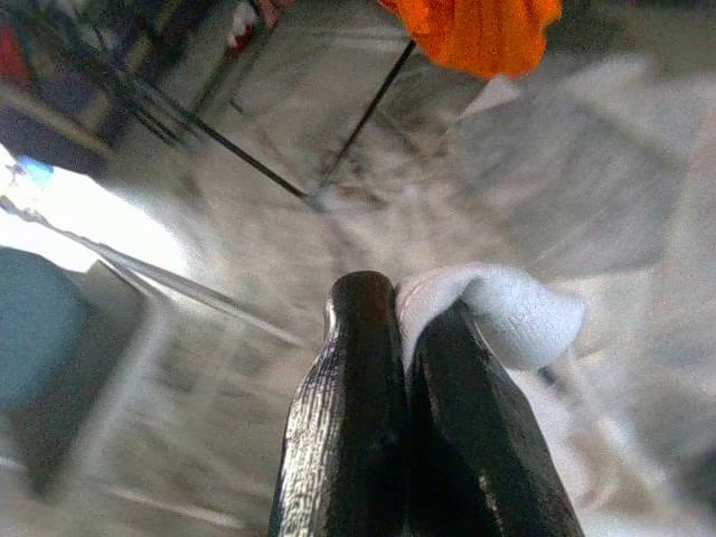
The picture puts the spot at pixel (453, 96) at a depth of 1.034 m.
Seen from the camera, the white cloth seen at (503, 313) lies at a depth of 0.086 m.
The distance between the lens and the spot at pixel (479, 160) is 0.937 m.
